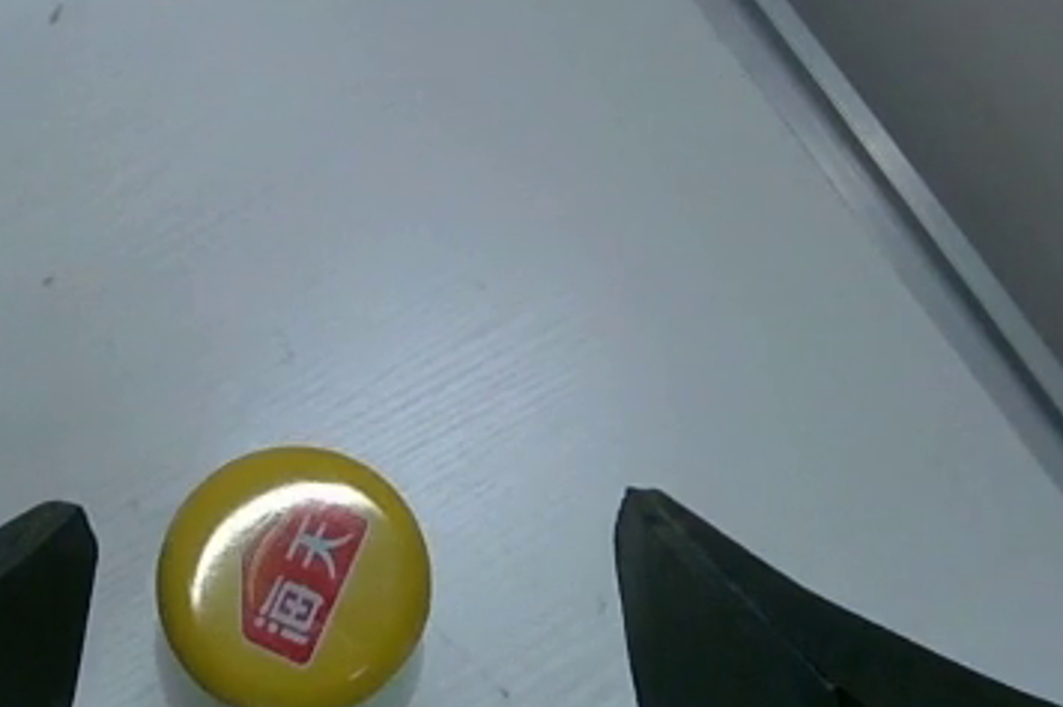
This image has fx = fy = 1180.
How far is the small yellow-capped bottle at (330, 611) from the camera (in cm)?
14.0
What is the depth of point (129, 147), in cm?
36.0
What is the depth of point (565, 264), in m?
0.362
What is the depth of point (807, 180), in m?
0.378
